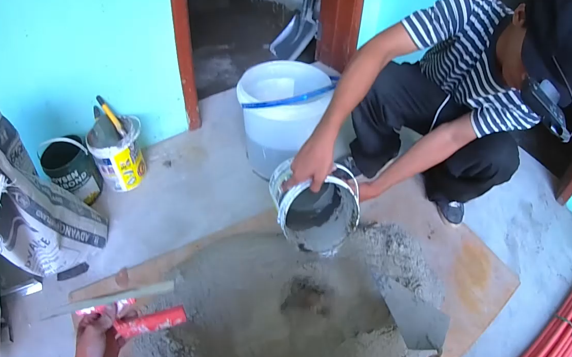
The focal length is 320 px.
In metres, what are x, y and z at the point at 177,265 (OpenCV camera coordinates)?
(-0.291, 0.236, 0.788)

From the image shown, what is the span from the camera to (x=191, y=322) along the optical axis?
25.72 inches

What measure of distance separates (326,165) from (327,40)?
1154mm

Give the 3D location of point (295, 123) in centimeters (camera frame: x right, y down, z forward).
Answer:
(2.6, -15.2, 86.4)

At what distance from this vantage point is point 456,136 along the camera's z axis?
0.68 m

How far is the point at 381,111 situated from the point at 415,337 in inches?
20.97

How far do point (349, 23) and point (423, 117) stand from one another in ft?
2.59

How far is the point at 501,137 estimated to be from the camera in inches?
23.87

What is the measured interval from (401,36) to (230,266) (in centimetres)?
66.9

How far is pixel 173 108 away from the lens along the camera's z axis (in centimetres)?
110.1

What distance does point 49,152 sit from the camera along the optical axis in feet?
2.57

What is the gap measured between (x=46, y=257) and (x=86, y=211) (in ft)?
0.63

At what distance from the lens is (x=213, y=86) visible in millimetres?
1484

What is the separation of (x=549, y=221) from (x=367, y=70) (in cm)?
104.5

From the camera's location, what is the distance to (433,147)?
734 mm

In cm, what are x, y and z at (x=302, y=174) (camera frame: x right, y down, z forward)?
(3.0, -0.7, 59.9)

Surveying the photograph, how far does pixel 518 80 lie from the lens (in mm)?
438

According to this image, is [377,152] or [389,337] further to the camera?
[377,152]

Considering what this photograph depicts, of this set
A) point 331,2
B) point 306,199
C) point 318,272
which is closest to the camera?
point 318,272

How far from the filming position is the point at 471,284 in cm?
77.6

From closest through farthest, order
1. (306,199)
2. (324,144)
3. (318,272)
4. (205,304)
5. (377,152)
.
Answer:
(324,144) → (205,304) → (318,272) → (306,199) → (377,152)

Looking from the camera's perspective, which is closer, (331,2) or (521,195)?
(521,195)

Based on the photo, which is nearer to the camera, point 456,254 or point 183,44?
point 456,254
